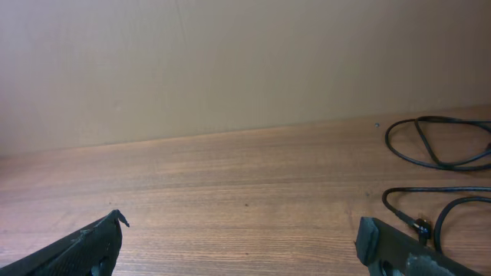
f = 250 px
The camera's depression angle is 25°.
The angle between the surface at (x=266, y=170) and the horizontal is 0°.
